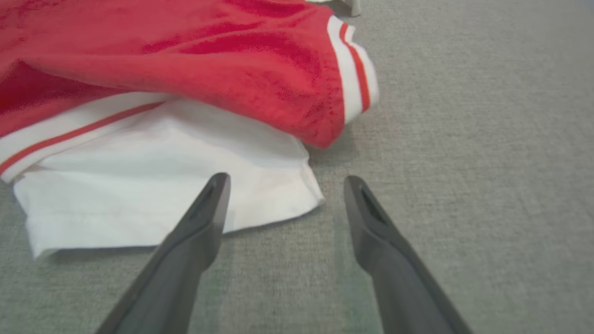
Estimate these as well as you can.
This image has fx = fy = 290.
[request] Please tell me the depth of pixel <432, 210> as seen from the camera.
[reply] about 12.1 centimeters
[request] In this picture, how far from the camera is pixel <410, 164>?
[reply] about 13.4 centimeters
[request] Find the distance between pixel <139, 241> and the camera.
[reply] about 11.1 centimeters
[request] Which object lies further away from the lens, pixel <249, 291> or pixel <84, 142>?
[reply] pixel <84, 142>
